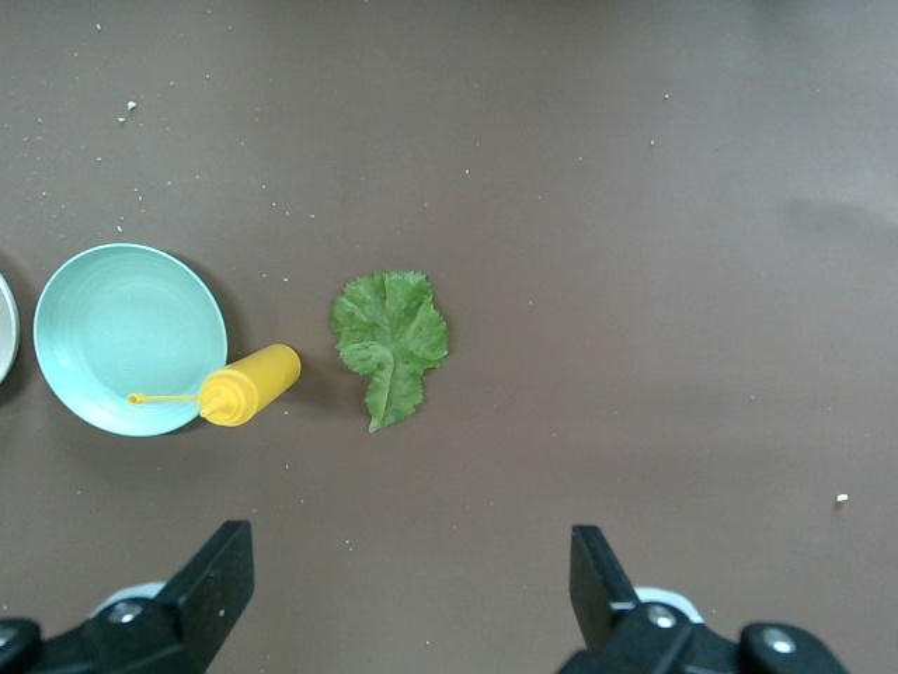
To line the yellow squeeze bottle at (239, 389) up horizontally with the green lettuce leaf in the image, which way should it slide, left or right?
right
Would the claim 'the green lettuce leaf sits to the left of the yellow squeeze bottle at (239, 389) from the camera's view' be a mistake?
yes
